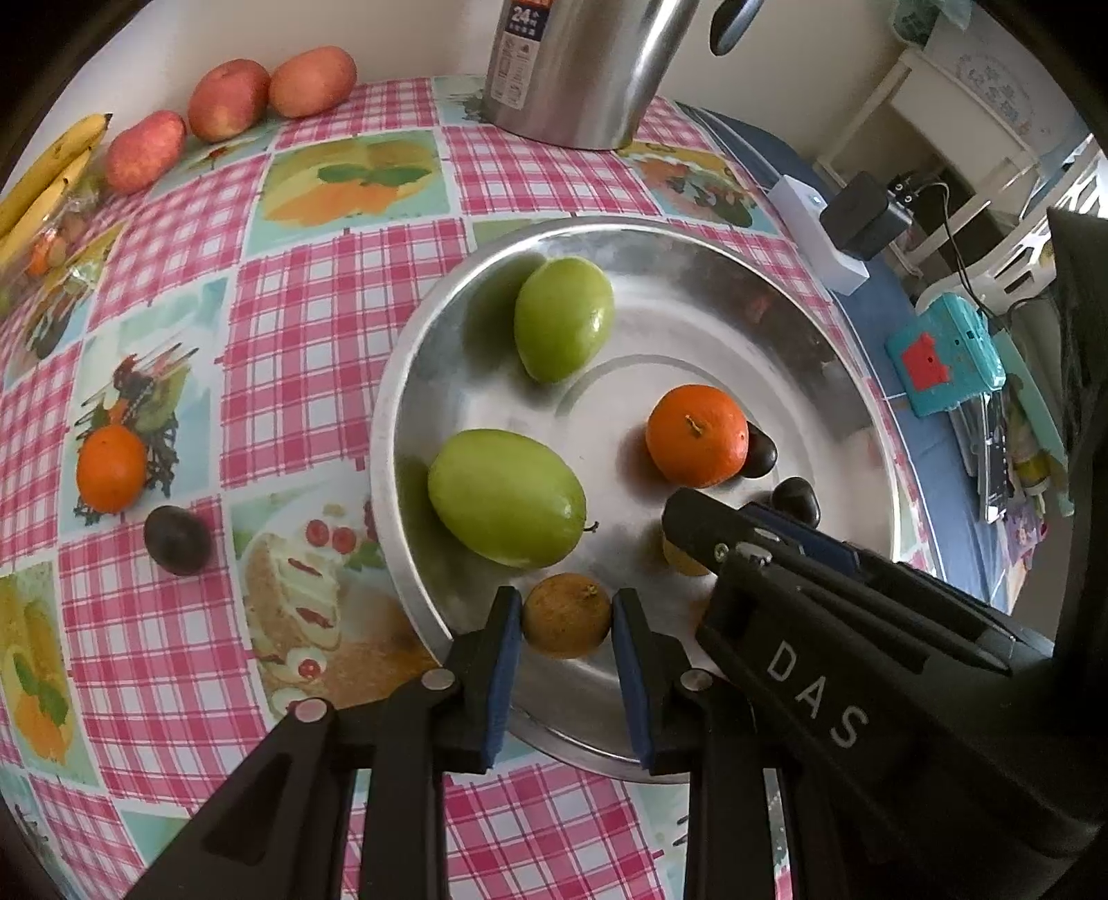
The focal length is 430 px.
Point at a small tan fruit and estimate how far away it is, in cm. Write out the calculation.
Location: (567, 610)
Opposite edges: (566, 573), (566, 658)
Apparent size = 658 - 573 = 85 px
Physical size ≈ 2.3 cm
Distance = focal length · physical size / apparent size = 430 · 2.3 / 85 = 11.6 cm
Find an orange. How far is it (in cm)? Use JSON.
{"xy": [698, 435], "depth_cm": 14.3}
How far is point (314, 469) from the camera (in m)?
0.139
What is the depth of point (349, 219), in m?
0.169
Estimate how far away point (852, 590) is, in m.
0.064
